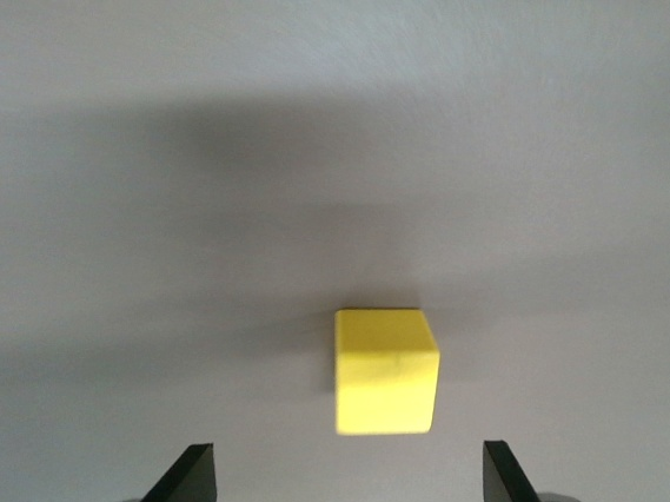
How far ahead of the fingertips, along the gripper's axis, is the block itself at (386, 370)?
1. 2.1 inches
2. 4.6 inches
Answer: 1
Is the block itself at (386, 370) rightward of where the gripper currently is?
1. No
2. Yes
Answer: 2
